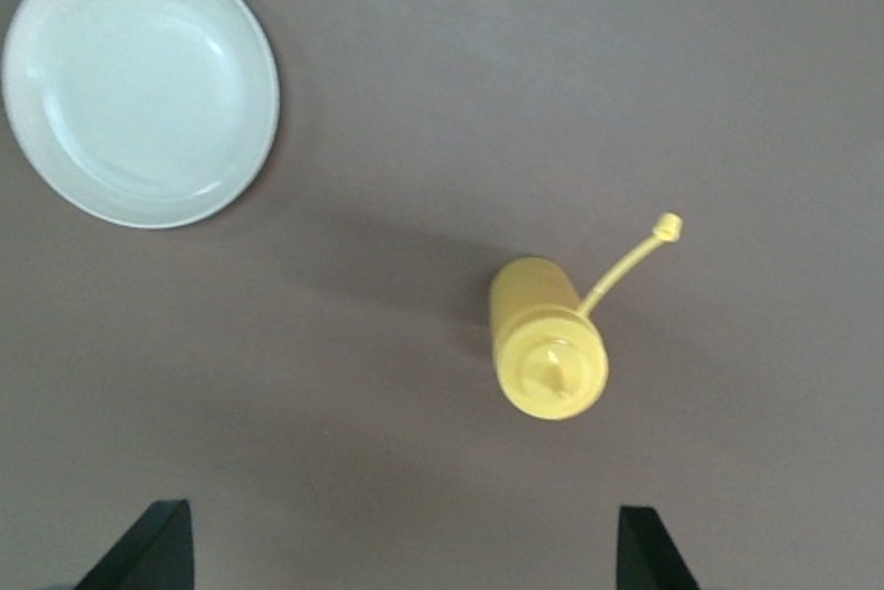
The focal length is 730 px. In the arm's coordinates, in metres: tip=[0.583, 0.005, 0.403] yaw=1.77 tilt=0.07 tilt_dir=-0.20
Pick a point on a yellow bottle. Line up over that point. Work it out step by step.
Yellow bottle: at (548, 348)
Going straight down, the gripper lands at: (454, 240)
Gap right in the picture ≈ 0.056 m
Gap up in the picture ≈ -0.035 m
Picture right, in the arm's axes = (cos(yaw), sin(yaw)) = (cos(1.77), sin(1.77)) = (-0.198, 0.980)
Picture up, in the arm's axes = (-sin(yaw), cos(yaw)) = (-0.980, -0.198)
Move = gap right * picture right + gap up * picture up = 0.056 * (-0.198, 0.980) + (-0.035) * (-0.980, -0.198) = (0.023, 0.062) m
New position = tip + move = (0.583, 0.005) + (0.023, 0.062) = (0.606, 0.067) m
Distance to move = sqrt(0.023^2 + 0.062^2) = 0.066 m
Lined up already (within 0.02 m)? 0.066 >= 0.02, so no
